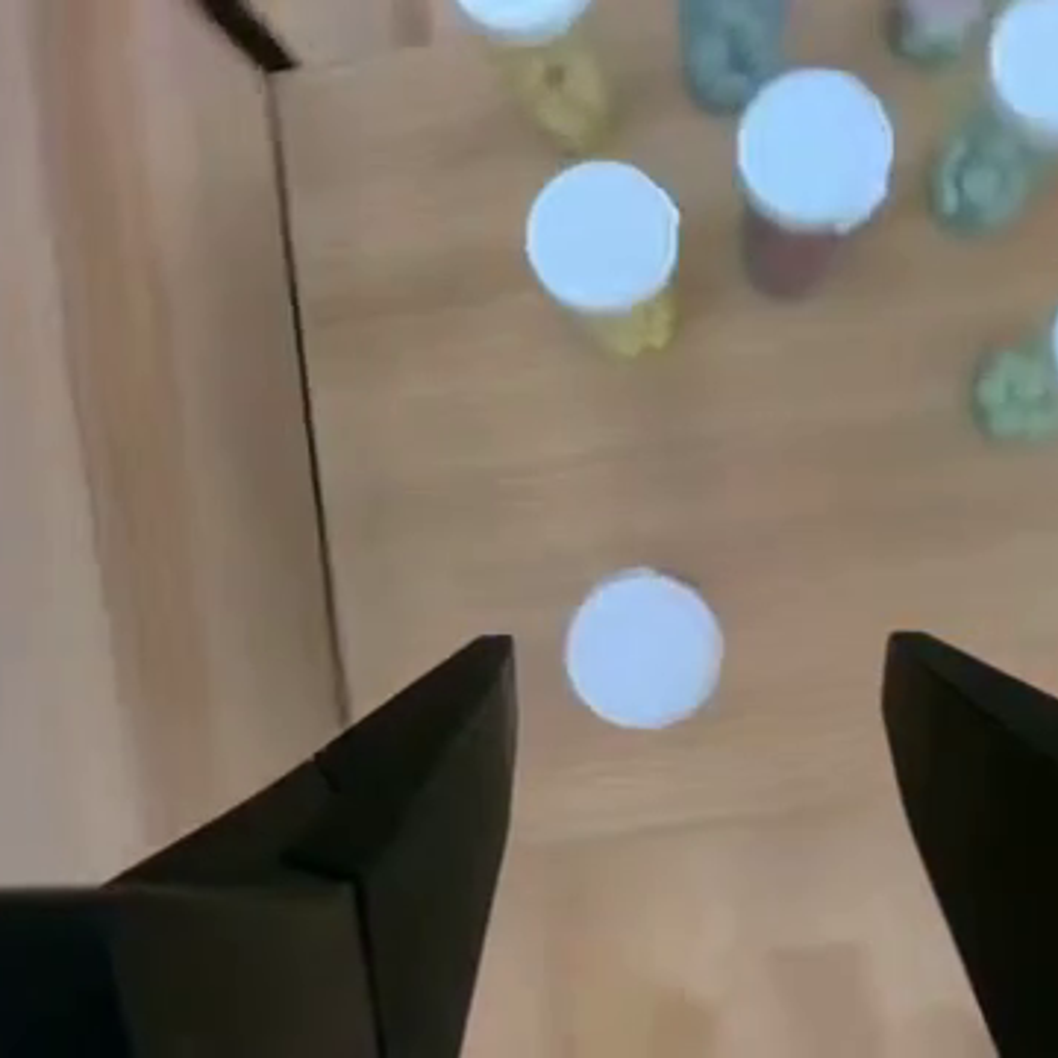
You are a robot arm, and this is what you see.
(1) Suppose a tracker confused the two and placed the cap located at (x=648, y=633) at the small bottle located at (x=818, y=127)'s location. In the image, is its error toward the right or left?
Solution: right
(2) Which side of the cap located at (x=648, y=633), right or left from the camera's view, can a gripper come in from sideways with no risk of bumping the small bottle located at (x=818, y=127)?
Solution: left
